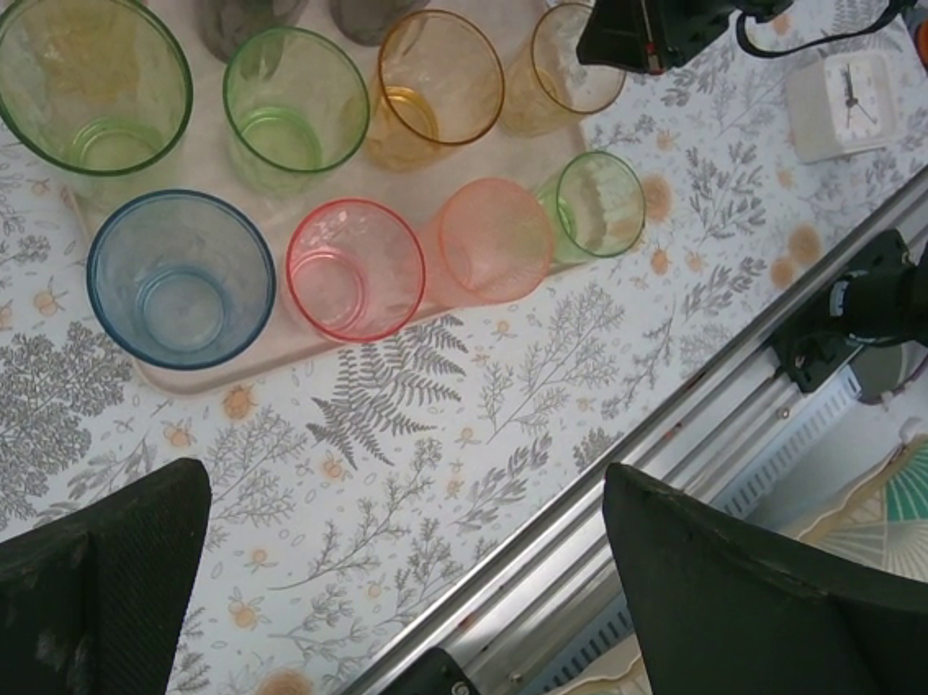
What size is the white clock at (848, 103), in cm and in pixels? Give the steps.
Real size ≈ 10.1 cm
Edges: (790, 115), (894, 94)
Apparent size = √((894 - 790)² + (115 - 94)²) = 106 px
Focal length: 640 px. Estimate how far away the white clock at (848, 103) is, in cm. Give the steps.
Distance = focal length × real size / apparent size = 640 × 10.1 / 106 = 61.0 cm
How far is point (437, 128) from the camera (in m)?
0.48
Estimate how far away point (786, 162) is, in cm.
60.2
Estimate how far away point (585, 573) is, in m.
0.53
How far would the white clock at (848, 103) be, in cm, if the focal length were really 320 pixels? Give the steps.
Distance = focal length × real size / apparent size = 320 × 10.1 / 106 = 30.5 cm
